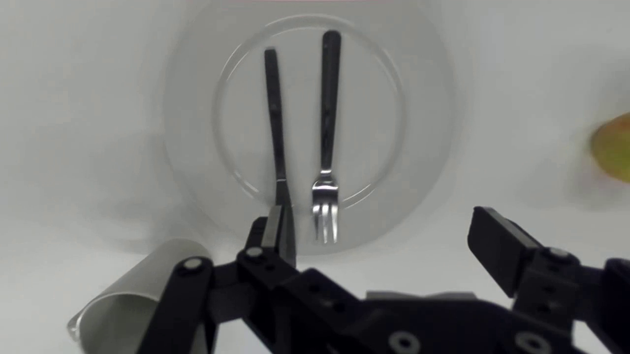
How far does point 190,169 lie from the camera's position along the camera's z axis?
0.31 metres

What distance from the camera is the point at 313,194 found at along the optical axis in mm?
331

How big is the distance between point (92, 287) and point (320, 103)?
0.32 m

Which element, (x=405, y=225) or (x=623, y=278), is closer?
(x=623, y=278)

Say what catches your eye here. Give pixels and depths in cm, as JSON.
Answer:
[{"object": "knife", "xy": [275, 112], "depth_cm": 30.6}, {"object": "fork", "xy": [330, 98], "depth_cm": 30.5}]

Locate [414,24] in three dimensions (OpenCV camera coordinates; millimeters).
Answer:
(89, -129, 285)

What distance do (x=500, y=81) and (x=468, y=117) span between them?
42mm

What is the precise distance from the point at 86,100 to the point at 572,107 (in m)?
0.46

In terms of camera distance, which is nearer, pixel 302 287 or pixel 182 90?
pixel 302 287

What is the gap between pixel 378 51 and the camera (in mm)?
296

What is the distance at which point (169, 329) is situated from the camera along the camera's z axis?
8.0cm

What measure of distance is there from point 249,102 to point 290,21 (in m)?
0.08

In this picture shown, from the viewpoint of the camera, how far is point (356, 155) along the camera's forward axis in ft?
1.06

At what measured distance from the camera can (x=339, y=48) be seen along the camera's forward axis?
294 mm

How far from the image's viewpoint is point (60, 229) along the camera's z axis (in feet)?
1.14

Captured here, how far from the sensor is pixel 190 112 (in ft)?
1.00

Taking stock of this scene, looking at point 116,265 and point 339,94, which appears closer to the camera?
point 339,94

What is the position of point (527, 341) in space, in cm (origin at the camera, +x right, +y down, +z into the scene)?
(4.6, 3.5, 7.1)
